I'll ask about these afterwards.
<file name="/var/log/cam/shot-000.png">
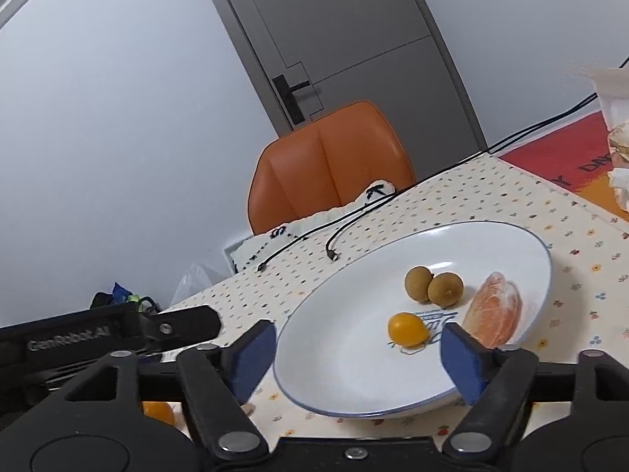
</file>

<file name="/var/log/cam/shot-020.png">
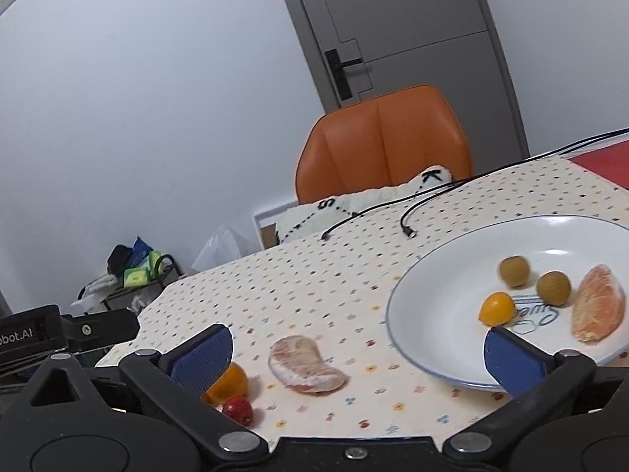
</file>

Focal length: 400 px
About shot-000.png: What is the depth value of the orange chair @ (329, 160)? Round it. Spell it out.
one hundred two centimetres
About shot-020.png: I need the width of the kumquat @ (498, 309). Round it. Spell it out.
three centimetres
